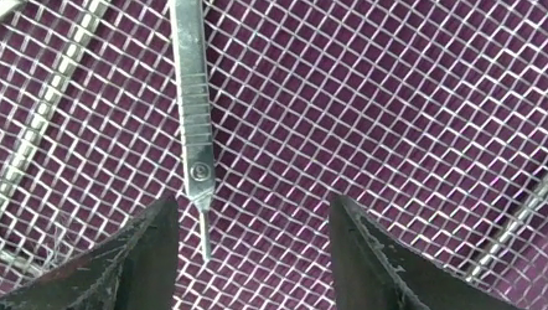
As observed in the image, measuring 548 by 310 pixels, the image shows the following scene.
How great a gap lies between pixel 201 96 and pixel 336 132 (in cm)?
4.4

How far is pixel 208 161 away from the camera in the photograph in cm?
17.0

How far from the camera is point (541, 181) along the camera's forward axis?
178mm

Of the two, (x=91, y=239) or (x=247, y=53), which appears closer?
(x=247, y=53)

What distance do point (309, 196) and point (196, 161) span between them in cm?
3.9

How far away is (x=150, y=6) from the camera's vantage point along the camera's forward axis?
15.4cm

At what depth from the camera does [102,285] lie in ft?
0.279

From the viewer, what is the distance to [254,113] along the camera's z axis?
16.8 centimetres

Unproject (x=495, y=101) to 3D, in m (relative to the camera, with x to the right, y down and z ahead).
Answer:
(0.069, -0.017, 0.168)

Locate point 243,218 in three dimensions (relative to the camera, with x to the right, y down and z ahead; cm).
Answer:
(-1.0, 2.1, 18.2)

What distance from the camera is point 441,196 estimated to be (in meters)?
0.179

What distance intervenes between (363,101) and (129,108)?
2.87 inches

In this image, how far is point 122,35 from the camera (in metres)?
0.158

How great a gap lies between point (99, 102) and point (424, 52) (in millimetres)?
100

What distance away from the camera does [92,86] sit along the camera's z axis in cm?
16.3

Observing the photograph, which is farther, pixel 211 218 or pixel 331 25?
pixel 211 218

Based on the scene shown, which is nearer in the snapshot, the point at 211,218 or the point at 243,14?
the point at 243,14

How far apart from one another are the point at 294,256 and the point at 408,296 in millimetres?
108

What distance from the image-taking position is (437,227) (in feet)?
0.601

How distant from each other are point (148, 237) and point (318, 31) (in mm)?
82

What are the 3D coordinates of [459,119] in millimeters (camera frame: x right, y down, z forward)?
(59, -11, 171)
